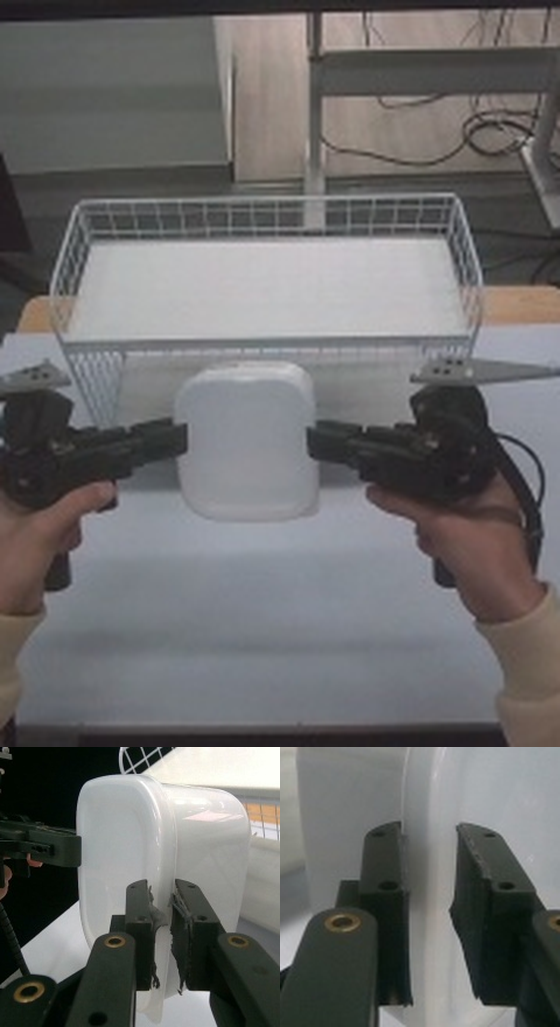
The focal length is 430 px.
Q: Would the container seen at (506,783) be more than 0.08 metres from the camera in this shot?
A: Yes.
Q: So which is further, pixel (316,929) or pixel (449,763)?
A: Pixel (449,763).
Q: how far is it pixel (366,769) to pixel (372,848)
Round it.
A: 0.04 metres.
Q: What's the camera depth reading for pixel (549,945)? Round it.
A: 0.07 metres.
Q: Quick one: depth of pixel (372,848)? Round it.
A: 0.10 metres.
